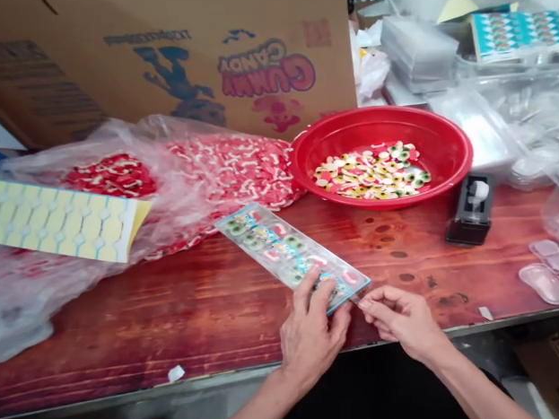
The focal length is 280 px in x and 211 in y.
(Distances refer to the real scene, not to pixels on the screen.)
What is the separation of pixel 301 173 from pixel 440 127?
262mm

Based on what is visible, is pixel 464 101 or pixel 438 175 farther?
pixel 464 101

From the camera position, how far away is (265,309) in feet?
1.366

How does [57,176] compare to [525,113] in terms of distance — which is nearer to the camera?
[525,113]

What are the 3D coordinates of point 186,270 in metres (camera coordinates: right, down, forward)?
(-0.144, 0.135, 0.509)

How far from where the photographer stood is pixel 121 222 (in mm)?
450

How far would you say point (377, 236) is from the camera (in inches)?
17.94

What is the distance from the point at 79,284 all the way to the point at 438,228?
1.754 feet

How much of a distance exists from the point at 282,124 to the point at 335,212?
0.295 meters

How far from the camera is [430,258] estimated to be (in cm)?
39.3

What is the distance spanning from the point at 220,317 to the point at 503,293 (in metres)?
0.417

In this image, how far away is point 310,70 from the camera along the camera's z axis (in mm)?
579

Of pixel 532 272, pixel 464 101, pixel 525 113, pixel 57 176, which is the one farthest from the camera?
pixel 57 176

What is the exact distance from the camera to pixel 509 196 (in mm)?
443

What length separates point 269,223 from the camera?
46.8 centimetres

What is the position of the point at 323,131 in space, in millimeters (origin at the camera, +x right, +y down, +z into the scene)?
(83, -184, 539)

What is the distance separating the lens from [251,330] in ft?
1.302

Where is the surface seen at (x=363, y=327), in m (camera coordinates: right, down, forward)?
(0.118, 0.234, 0.380)

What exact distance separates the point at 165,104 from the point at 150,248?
377 mm

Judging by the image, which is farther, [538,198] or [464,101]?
[464,101]

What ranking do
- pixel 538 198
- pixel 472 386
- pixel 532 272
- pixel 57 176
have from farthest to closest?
pixel 57 176, pixel 538 198, pixel 532 272, pixel 472 386

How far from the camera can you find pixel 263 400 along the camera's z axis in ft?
0.898

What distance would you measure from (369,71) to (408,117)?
12.17 inches
